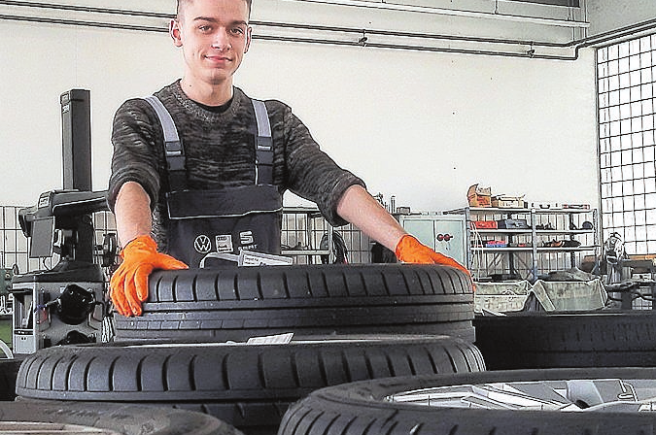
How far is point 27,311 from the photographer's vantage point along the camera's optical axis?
3638mm

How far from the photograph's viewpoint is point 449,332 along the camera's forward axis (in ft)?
5.31

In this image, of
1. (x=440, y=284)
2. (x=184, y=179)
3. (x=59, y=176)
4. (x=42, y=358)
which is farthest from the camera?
(x=59, y=176)

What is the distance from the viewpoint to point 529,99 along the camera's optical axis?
35.4 ft

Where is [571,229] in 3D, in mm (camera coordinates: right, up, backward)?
(2278, -113, -10447)

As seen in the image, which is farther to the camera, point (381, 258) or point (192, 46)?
point (381, 258)

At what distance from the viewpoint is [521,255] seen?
10543 millimetres

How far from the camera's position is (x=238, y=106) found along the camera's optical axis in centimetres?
237

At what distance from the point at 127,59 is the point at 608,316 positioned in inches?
301

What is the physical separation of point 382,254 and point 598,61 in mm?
3699

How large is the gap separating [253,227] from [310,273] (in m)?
0.81

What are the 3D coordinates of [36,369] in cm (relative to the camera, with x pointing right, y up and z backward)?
(-32, -17, -123)

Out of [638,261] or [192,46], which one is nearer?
[192,46]

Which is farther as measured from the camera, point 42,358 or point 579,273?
point 579,273

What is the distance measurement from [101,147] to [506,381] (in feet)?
26.6

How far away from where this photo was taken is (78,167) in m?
4.47

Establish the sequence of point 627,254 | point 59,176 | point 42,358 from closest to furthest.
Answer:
point 42,358 → point 59,176 → point 627,254

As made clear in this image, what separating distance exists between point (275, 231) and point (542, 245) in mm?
8225

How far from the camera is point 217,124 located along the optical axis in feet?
7.60

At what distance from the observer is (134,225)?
206cm

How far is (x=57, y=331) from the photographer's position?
11.7 ft

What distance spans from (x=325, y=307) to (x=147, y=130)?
0.91 meters

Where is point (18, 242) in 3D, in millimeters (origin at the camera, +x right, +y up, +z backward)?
(-2333, -187, -8377)
